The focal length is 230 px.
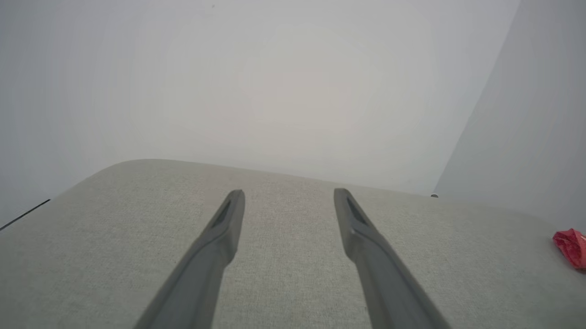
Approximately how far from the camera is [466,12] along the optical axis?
536mm

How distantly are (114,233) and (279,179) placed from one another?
28.0 centimetres

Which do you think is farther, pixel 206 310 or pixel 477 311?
pixel 477 311

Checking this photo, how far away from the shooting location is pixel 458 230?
1.265 feet

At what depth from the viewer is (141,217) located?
309 mm

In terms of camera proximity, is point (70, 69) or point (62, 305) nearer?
point (62, 305)

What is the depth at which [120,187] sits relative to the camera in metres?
0.38

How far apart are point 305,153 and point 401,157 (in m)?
0.31

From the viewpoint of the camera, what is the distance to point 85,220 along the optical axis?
293 millimetres

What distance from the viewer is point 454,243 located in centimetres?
34.6

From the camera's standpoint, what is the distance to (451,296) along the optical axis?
25.8 centimetres

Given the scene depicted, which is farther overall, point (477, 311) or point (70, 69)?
point (70, 69)

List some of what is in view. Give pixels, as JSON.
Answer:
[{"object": "garment", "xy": [570, 247]}]

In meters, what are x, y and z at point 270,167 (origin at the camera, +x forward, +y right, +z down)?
(0.696, -0.067, 0.028)

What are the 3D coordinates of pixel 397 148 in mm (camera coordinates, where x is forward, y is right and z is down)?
(691, 324, -29)

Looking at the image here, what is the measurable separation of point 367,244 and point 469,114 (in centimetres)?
78.1

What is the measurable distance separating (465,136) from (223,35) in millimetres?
761

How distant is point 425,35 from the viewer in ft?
1.83
